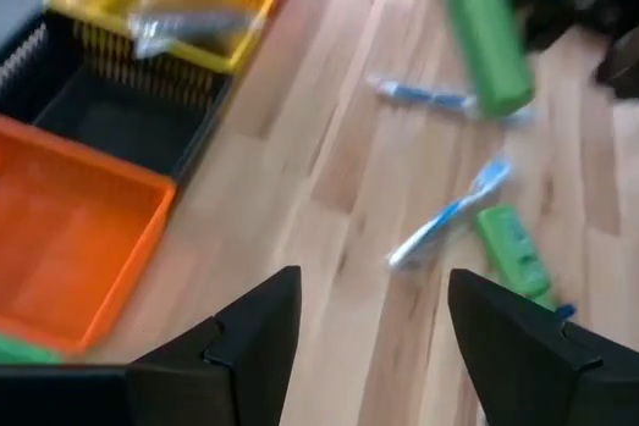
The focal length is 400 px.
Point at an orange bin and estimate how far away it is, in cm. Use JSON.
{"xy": [59, 209], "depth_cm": 29.0}
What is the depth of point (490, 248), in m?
0.341
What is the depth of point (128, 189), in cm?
27.2
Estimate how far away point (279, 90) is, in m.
0.380
